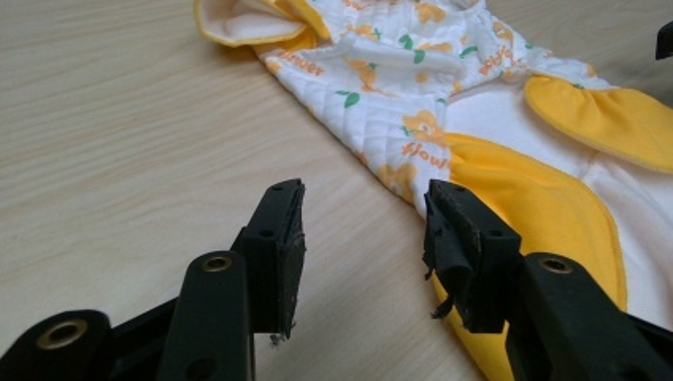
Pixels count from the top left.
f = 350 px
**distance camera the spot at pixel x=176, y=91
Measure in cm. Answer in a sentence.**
The spot at pixel x=176, y=91 sits 19 cm from the camera.

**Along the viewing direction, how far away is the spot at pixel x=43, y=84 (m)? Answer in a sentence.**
The depth of the spot at pixel x=43, y=84 is 0.18 m.

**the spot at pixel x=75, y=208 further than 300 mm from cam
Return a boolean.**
False

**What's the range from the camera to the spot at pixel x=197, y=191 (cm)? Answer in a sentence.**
The spot at pixel x=197, y=191 has a depth from the camera of 15 cm.

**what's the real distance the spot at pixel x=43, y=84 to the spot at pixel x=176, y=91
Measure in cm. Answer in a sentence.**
The segment joining the spot at pixel x=43, y=84 and the spot at pixel x=176, y=91 has a length of 7 cm.

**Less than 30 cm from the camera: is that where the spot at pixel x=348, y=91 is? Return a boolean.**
True

